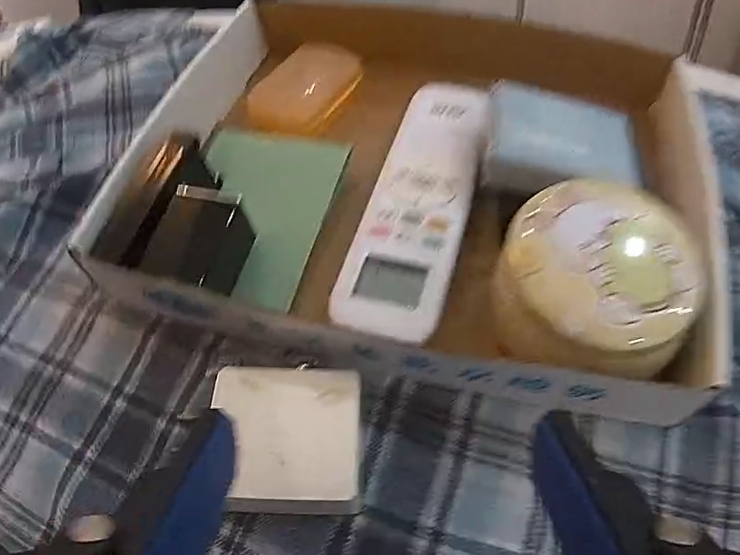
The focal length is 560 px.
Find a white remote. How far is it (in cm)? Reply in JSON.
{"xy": [413, 213], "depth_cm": 22.3}
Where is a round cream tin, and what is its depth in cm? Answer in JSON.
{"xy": [599, 277], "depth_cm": 16.5}
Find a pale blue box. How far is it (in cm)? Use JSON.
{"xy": [563, 141], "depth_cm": 21.4}
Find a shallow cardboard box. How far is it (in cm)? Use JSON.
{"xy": [708, 250], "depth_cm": 18.2}
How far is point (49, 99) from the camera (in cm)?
30.1
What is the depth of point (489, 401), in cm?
19.5
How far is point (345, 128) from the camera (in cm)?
27.1
